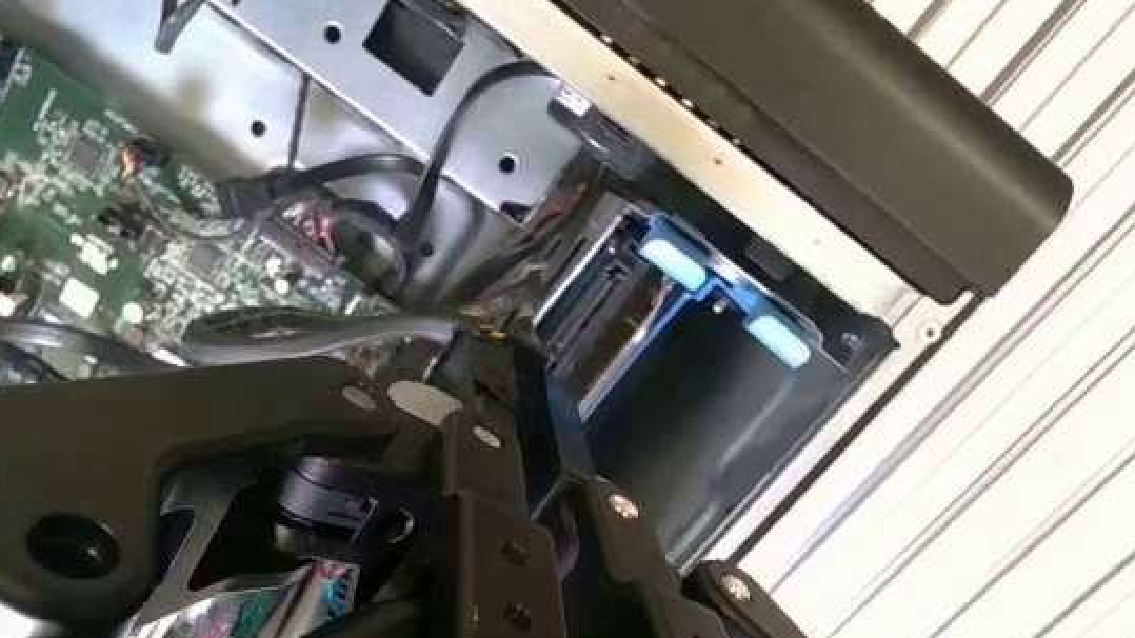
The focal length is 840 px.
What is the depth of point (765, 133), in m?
0.170
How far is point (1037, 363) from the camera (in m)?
0.356
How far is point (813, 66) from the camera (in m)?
0.164
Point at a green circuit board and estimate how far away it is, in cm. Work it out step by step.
Location: (13, 182)
Edges: (17, 281), (113, 110)
Span in pixels = √((113 - 17)² + (281 - 110)²) = 196 px
Physical span ≈ 8.2 cm
Depth = focal length · physical span / span in pixels = 840 · 8.2 / 196 = 35.1 cm
